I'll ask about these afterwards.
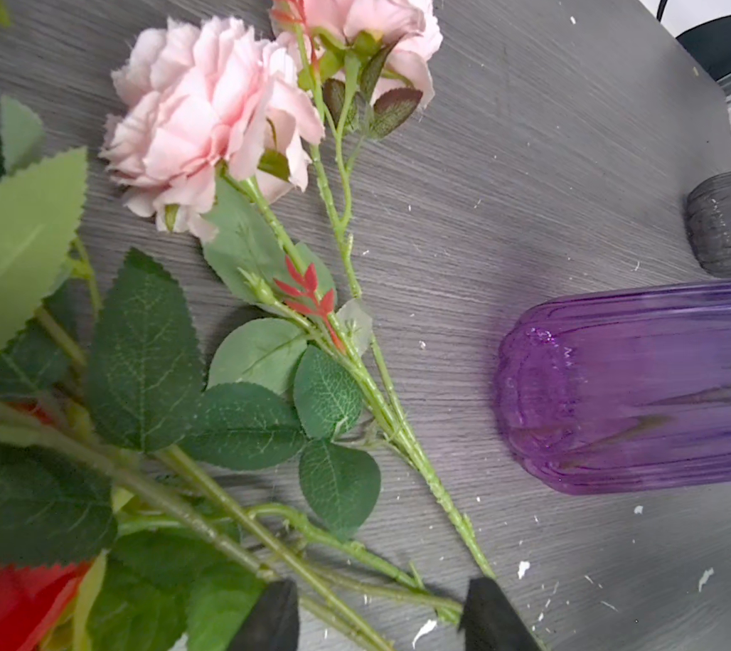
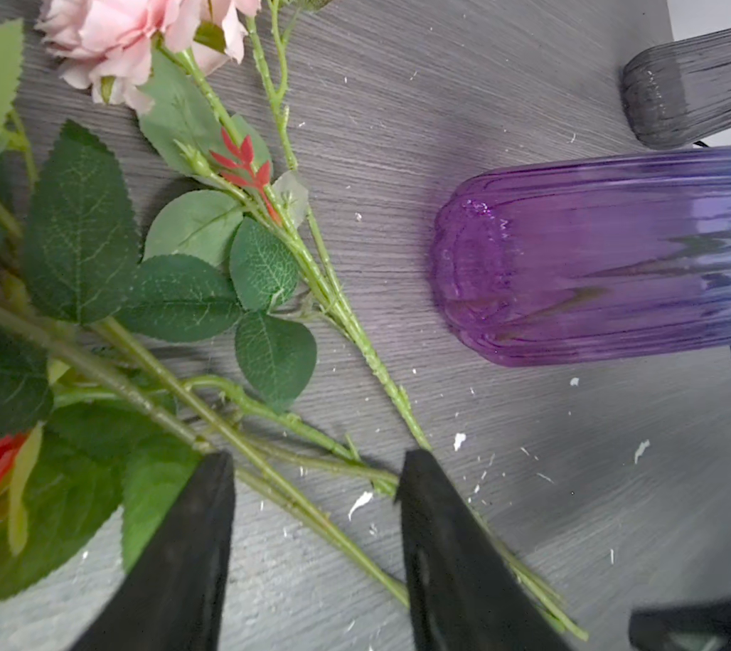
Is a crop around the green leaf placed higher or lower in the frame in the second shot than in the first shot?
higher
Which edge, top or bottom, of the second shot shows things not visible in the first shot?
bottom
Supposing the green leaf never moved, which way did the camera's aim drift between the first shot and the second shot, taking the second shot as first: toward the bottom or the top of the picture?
the top
